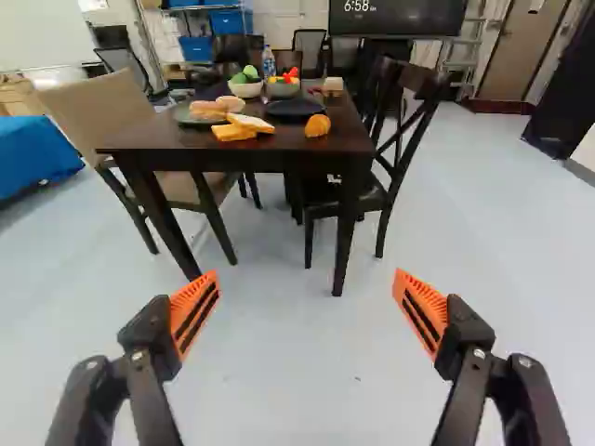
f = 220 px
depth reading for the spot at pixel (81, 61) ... 3.494 metres
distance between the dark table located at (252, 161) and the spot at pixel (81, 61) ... 5.347 metres
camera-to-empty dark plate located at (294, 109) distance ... 0.882 metres
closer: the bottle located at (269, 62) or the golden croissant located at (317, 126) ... The golden croissant
